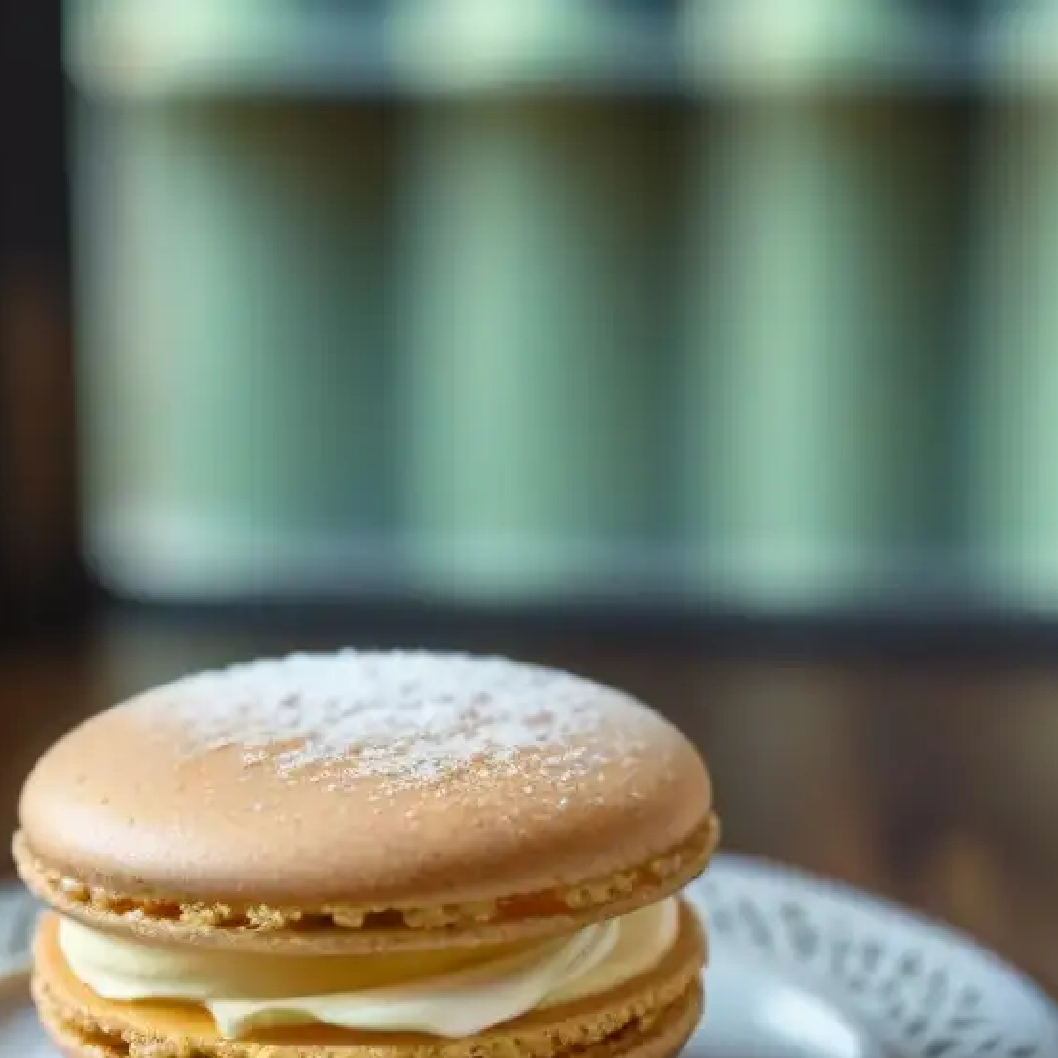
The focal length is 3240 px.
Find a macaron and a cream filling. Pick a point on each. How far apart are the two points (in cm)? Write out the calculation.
Macaron: at (367, 905), depth ~ 22.1 cm
Cream filling: at (377, 980), depth ~ 22.9 cm
Difference across the image ~ 0.6 cm
Depth difference = 22.9 - 22.1 = 0.8 cm
Distance = sqrt(difference across the image**2 + depth difference**2) = sqrt(0.6**2 + 0.8**2) = 1.0 cm
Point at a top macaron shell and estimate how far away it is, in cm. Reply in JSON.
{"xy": [365, 788], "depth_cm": 22.8}
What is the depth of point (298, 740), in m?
0.237
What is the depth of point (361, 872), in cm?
22.2
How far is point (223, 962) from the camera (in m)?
0.231
